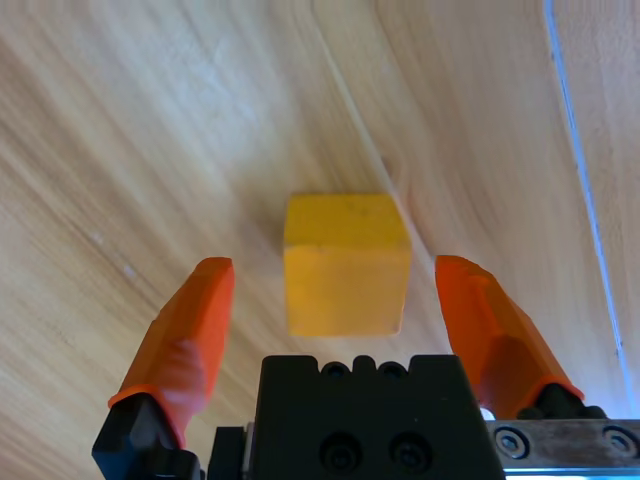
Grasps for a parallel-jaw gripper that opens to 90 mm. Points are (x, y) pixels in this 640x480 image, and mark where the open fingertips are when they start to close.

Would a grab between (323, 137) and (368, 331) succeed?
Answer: Yes

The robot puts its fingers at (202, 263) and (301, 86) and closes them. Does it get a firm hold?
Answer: No

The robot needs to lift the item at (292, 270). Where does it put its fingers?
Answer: [[261, 248], [420, 247]]

